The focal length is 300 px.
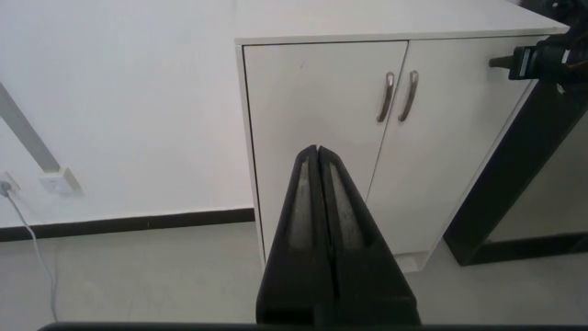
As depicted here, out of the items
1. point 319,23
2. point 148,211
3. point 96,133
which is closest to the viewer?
point 319,23

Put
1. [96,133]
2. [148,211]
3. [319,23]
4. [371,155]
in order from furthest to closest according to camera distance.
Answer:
[148,211], [96,133], [371,155], [319,23]

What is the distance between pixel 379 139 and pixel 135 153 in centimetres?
61.1

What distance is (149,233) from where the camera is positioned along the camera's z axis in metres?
0.963

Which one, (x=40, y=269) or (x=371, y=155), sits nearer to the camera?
(x=371, y=155)

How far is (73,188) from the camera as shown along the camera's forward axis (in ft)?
2.681

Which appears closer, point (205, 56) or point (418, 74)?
point (418, 74)

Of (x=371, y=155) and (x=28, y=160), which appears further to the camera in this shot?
(x=28, y=160)

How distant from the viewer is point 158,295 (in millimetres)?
836

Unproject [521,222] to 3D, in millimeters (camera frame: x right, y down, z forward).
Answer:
(593, 134, 777)

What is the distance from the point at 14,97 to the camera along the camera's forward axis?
63.4 cm

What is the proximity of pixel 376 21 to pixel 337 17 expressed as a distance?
0.054m

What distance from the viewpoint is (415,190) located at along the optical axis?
62.3 centimetres

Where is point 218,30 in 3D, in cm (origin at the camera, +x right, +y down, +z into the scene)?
(-14.9, -27.7, 59.4)

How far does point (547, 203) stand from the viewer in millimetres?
737

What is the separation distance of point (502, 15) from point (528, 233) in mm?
657

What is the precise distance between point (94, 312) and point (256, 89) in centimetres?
80.1

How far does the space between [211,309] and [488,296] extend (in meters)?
0.787

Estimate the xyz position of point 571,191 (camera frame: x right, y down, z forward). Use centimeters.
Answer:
(66.9, 5.1, 71.8)

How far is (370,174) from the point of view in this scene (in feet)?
1.846

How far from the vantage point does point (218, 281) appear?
0.867m

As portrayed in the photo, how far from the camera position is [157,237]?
0.953 metres

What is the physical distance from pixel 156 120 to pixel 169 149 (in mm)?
89
